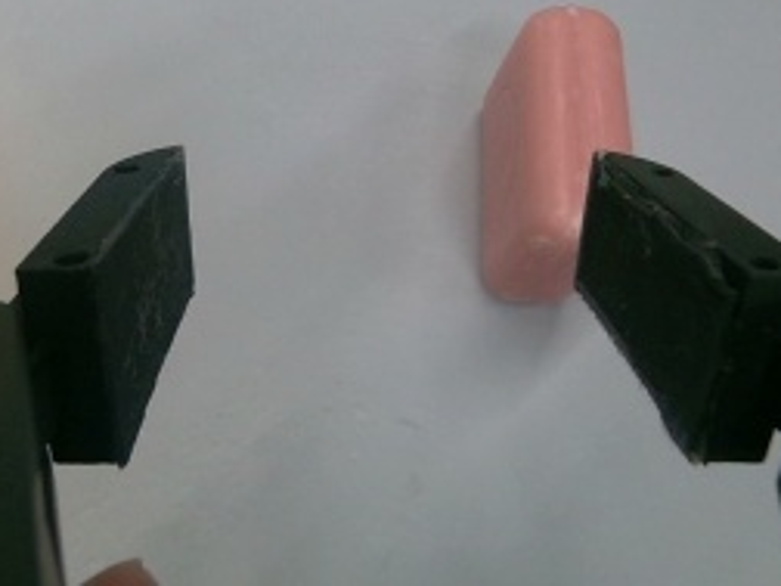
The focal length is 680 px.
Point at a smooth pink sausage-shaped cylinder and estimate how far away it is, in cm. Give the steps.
Location: (556, 97)
Endpoints: (556, 7), (556, 299)
Size in the image = 299 − 7 = 292 px
Real size ≈ 8.3 cm
Depth = focal length × real size ÷ size in the image = 680 × 8.3 ÷ 292 = 19.3 cm
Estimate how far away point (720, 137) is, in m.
0.24
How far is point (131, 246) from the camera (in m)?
0.08
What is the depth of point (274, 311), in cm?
20.3
